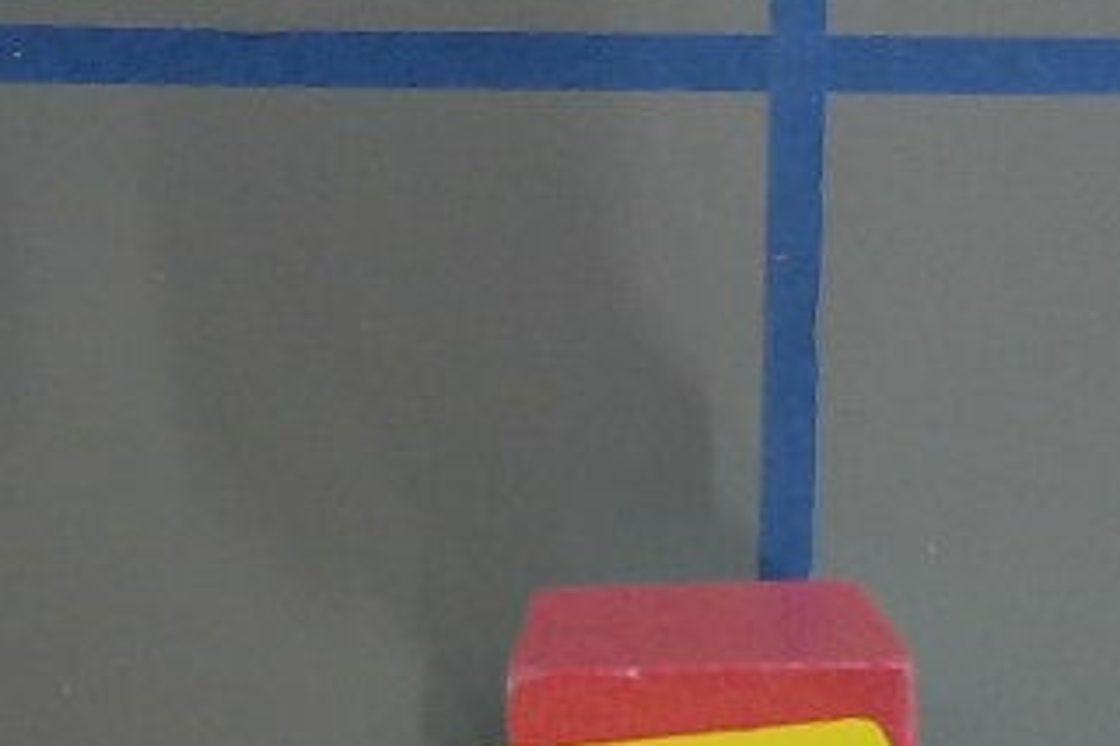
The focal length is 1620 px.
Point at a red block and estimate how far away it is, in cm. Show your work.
Location: (617, 663)
Endpoints: (517, 654), (912, 681)
Size in the image = sqrt((912 - 517)^2 + (681 - 654)^2) = 396 px
Physical size ≈ 5.1 cm
Depth = focal length * physical size / size in the image = 1620 * 5.1 / 396 = 20.9 cm
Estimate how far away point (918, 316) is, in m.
0.29
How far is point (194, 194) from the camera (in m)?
0.29
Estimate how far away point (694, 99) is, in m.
0.28
